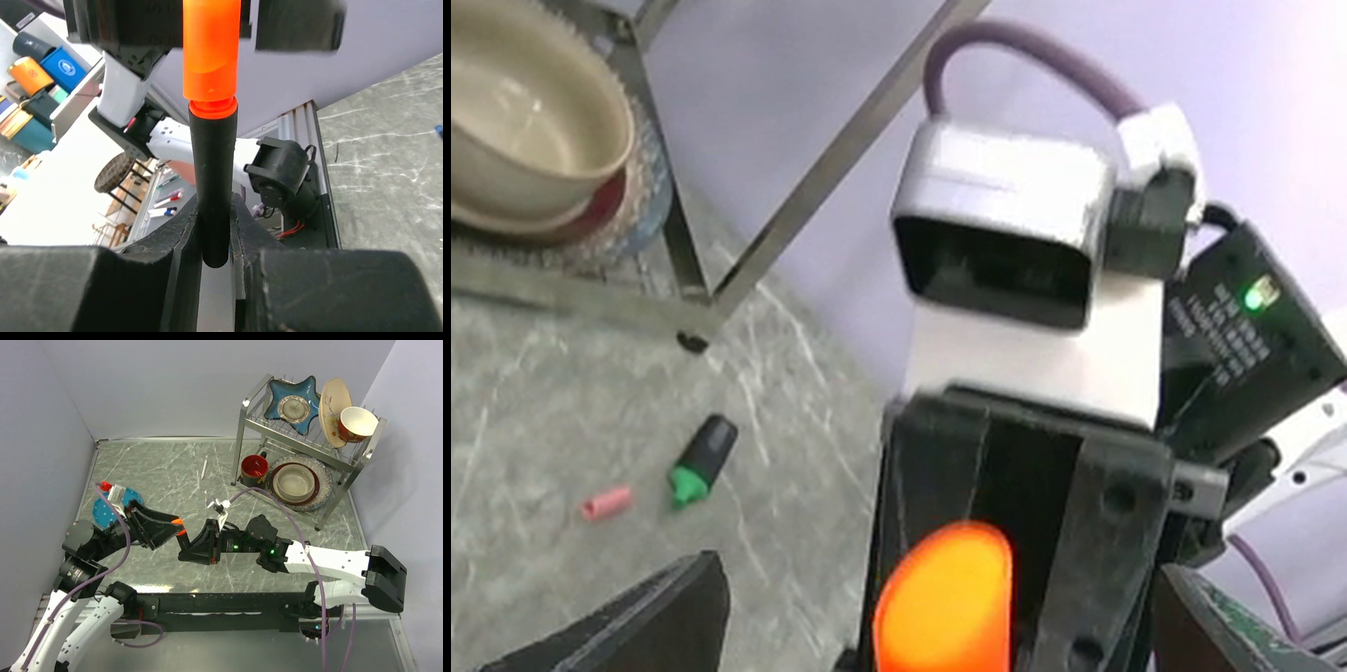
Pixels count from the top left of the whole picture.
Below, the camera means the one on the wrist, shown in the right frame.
Query: How far is it from the fingertips to the orange cap at (939,666)? A rough figure will do.
Result: 0.02 m
